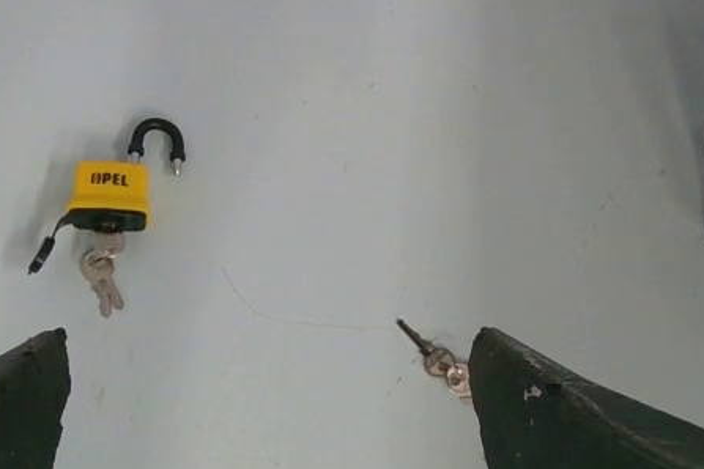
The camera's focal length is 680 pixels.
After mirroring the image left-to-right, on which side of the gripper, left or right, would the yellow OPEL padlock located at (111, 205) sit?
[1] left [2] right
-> [2] right
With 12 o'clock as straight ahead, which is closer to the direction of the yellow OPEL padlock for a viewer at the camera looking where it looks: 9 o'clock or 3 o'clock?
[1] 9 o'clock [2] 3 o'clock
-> [1] 9 o'clock
